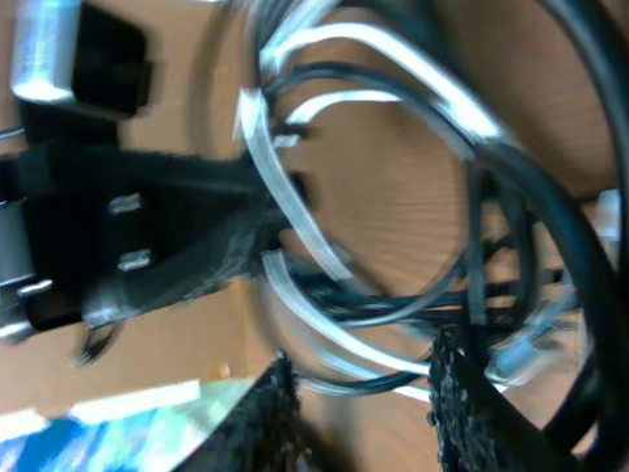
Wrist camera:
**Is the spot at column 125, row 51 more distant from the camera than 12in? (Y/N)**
N.

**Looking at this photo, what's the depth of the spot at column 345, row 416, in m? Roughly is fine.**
About 0.40m from the camera.

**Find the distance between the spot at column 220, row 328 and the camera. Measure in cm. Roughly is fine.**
About 94cm.

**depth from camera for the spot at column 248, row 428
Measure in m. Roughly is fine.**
It's 0.07m away.

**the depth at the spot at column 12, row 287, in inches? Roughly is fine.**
Its depth is about 6in.

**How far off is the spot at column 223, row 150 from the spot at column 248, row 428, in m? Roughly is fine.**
Close to 0.91m.

